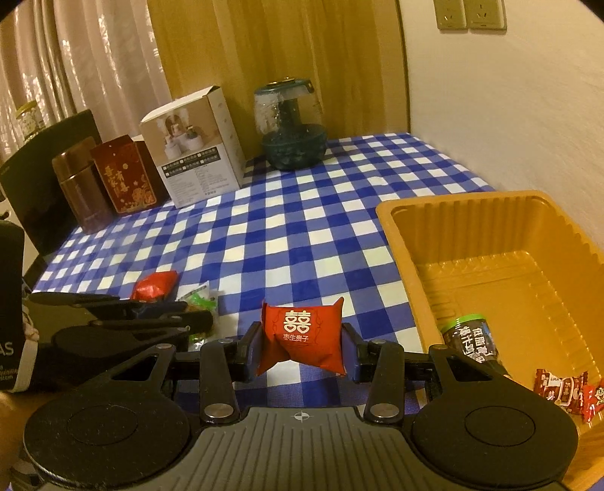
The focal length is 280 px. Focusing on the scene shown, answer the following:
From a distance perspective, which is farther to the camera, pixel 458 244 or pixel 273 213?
pixel 273 213

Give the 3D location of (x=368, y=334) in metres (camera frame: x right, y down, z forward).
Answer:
(0.057, 0.062, 0.228)

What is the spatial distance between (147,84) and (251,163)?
107.2 centimetres

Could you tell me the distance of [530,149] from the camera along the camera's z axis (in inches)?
10.02

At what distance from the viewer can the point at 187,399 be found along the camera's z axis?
0.202 metres

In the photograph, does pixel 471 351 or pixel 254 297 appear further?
pixel 254 297

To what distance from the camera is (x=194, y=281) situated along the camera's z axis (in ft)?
1.059

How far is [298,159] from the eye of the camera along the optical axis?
481 mm

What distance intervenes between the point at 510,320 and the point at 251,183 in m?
0.451

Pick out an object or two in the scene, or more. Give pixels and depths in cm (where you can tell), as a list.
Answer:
- dark green-capped tube (471, 340): 17.7 cm
- red pillow-shaped packet (300, 333): 12.9 cm
- orange tray (400, 234)

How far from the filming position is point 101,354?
10.5 cm

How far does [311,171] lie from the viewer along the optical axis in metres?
0.486

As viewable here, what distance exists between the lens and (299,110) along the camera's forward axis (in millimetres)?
431

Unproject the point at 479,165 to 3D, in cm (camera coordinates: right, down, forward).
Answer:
(29.8, -15.8, 38.1)

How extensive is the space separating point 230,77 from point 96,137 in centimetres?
64.4

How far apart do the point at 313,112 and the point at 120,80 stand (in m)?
1.271

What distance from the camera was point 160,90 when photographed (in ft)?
3.624

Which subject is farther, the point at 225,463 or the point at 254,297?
the point at 254,297
